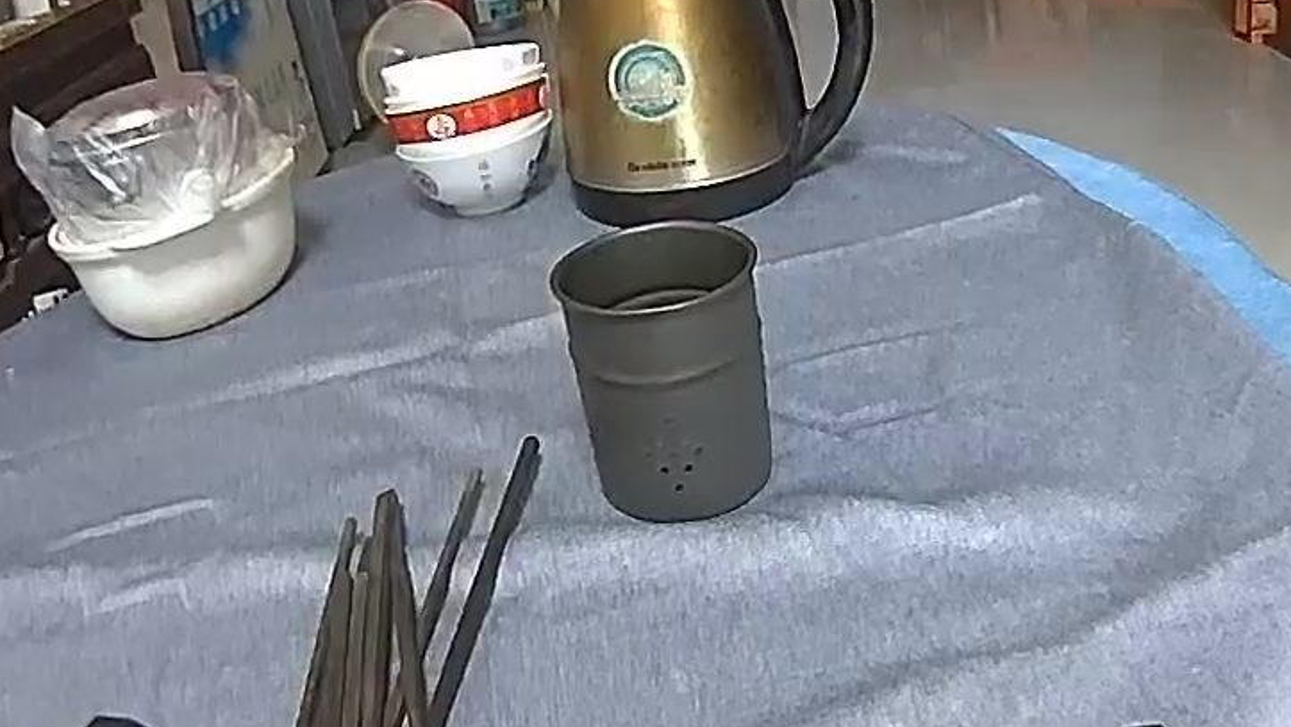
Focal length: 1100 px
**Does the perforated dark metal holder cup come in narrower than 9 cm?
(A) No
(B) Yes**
B

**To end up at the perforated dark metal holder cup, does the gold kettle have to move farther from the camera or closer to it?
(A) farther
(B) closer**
B

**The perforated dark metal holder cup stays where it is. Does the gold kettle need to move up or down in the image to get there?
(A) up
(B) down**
B

